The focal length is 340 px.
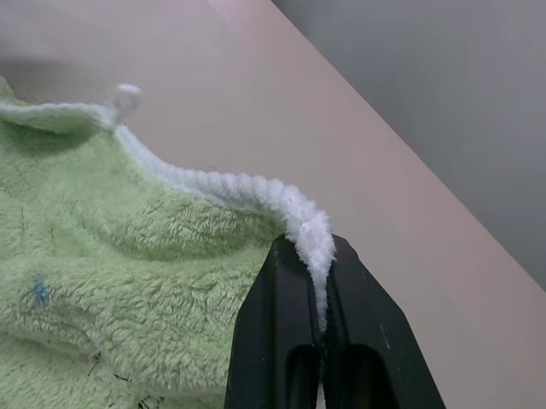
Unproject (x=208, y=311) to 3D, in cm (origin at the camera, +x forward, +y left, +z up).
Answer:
(9.5, 1.7, -3.0)

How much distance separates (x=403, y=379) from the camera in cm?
5.6

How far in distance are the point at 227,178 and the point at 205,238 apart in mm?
20

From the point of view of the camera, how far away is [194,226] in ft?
0.338

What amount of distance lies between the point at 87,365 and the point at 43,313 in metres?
0.021

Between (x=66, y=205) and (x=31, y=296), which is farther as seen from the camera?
(x=66, y=205)

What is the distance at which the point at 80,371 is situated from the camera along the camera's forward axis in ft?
0.356

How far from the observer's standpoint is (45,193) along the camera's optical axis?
0.508 ft

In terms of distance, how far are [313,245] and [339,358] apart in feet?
0.075

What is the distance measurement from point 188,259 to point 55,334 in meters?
0.047

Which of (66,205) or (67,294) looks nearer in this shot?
(67,294)

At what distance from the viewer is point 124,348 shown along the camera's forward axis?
0.301 feet

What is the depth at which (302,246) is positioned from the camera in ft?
0.242

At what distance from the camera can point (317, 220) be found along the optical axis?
0.256 feet

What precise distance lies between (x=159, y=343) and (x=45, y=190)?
0.354 ft

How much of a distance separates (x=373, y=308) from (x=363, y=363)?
0.034ft

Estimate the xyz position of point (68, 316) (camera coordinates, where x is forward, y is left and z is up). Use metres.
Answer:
(0.101, 0.060, -0.034)

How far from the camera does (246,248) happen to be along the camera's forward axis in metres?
0.095

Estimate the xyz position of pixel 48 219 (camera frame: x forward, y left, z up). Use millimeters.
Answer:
(145, 96, -6)

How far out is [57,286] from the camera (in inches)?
4.07
